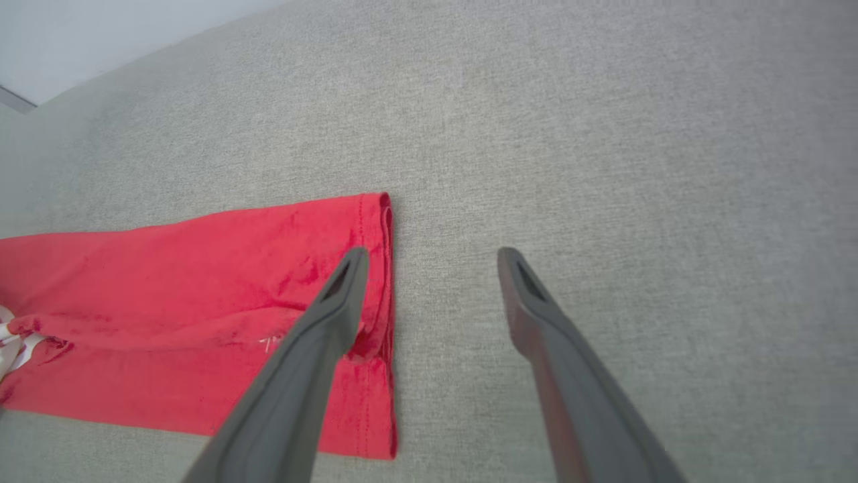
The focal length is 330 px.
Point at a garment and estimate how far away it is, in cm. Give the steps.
Position in the image: (165, 304)
Edges: (194, 219), (198, 433)
Span in the image = sqrt((198 - 194)^2 + (433 - 219)^2) = 214 px
Actual span ≈ 14.2 cm
Depth = focal length * actual span / span in the image = 330 * 14.2 / 214 = 21.9 cm
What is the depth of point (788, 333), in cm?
14.2
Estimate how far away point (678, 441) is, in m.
0.14
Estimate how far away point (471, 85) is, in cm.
22.9
